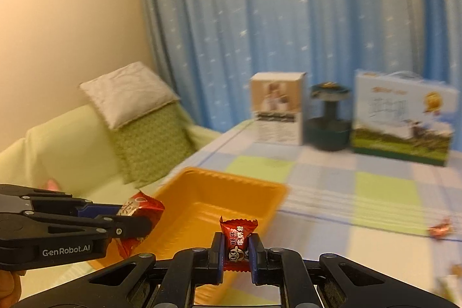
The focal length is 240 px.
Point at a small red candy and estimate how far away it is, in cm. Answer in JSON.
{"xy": [237, 235], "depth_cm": 13.6}
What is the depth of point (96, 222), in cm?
14.4
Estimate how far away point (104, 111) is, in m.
1.062
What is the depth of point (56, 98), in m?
1.057
